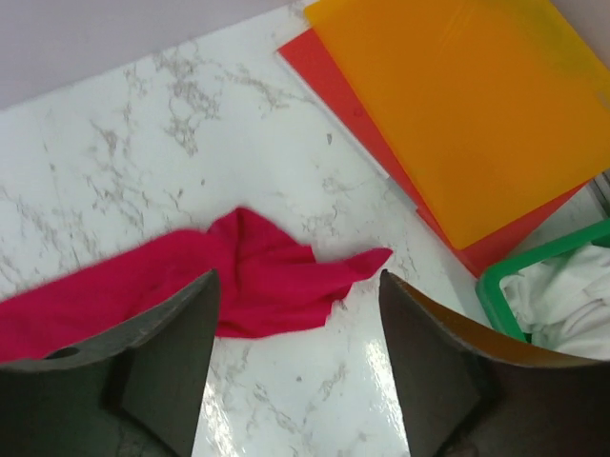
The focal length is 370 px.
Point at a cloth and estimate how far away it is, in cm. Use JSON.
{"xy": [278, 290], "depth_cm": 34.6}
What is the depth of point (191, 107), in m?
0.412
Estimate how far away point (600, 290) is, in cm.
31.4
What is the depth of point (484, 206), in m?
0.358
